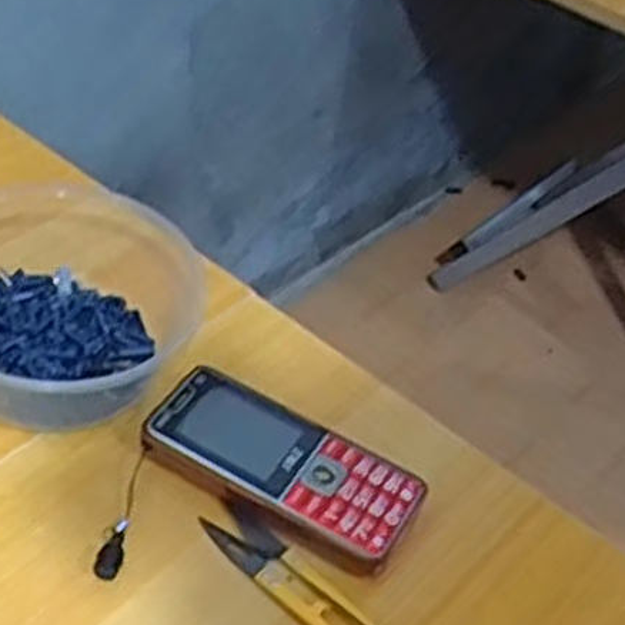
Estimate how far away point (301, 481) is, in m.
0.500
